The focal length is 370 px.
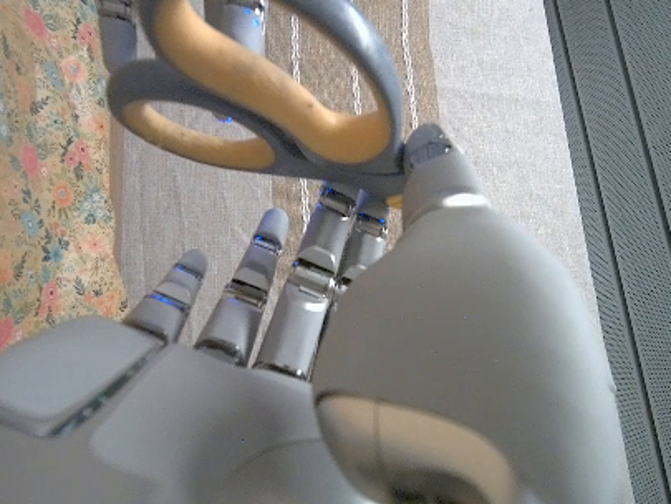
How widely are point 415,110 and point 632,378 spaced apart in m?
1.24

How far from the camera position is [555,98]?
78.7 centimetres

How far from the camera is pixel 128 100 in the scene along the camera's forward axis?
0.320 ft

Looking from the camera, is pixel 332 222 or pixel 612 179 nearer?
pixel 332 222

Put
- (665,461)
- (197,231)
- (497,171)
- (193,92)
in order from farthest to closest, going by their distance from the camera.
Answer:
(665,461), (497,171), (197,231), (193,92)

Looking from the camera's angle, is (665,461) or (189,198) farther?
(665,461)

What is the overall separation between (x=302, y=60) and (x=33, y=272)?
557 millimetres

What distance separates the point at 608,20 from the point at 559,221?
111.7cm

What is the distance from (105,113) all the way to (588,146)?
1.63 m

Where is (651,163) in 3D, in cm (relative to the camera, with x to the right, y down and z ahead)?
(104.1, -26.5, 124.3)

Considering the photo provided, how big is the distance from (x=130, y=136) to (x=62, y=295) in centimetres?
36.4

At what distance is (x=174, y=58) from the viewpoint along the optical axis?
0.08 metres

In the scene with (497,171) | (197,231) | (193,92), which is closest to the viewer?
(193,92)

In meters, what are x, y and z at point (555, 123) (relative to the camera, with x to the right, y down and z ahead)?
(0.447, -0.238, 0.772)

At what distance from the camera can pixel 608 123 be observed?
1378mm

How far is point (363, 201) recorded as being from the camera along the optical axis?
0.13 metres

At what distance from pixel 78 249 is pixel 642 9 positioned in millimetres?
1738

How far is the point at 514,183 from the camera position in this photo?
0.72 m

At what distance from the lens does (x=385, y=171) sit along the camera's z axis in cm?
11.6

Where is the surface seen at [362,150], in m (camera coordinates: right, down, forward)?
(0.008, -0.027, 0.108)

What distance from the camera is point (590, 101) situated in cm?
144.4

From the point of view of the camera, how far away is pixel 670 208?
1192 millimetres

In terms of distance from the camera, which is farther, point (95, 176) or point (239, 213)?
point (239, 213)
